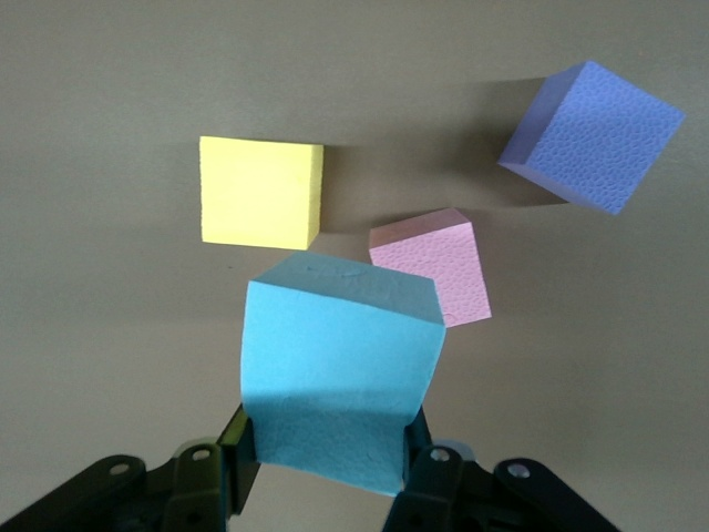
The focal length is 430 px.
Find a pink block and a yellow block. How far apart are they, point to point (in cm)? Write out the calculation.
Pink block: at (432, 244), depth ≈ 24.3 cm
Yellow block: at (259, 185), depth ≈ 23.9 cm
Gap across the image ≈ 10.2 cm
Depth gap = 24.3 - 23.9 = 0.4 cm
Straight-line distance = √(gap across the image² + depth gap²) = √(10.2² + 0.4²) = 10.2 cm
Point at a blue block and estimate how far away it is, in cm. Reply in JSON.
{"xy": [587, 141], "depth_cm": 22.7}
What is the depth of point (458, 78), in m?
0.28
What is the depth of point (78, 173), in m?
0.30
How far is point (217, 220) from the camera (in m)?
0.24
